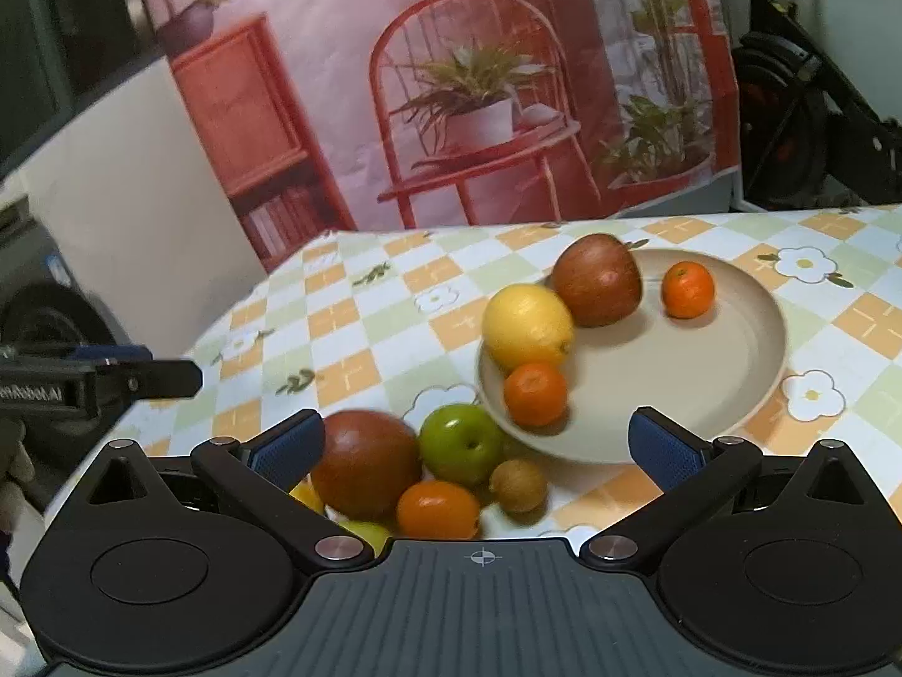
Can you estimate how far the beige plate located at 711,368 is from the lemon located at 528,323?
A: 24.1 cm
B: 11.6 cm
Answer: B
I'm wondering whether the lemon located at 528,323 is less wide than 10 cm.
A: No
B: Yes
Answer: B
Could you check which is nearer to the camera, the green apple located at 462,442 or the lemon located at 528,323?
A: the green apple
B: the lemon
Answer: A
